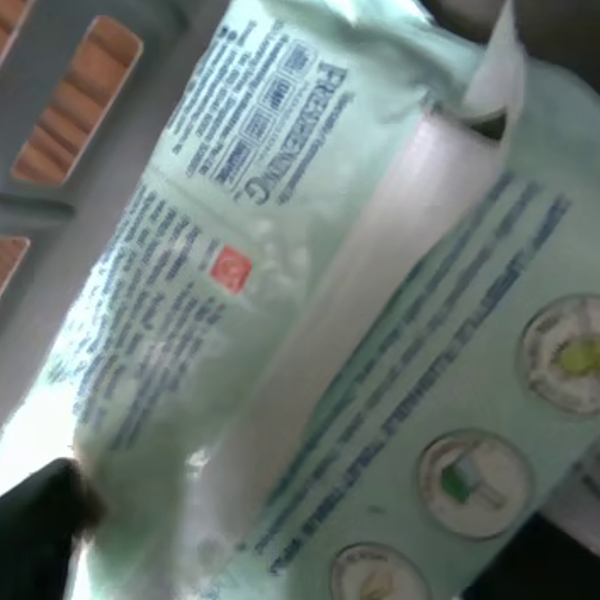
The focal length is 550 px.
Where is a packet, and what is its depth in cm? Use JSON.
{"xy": [298, 486], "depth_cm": 7.2}
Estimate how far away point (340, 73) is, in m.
0.070
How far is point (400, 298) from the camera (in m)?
0.067
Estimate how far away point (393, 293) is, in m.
0.067
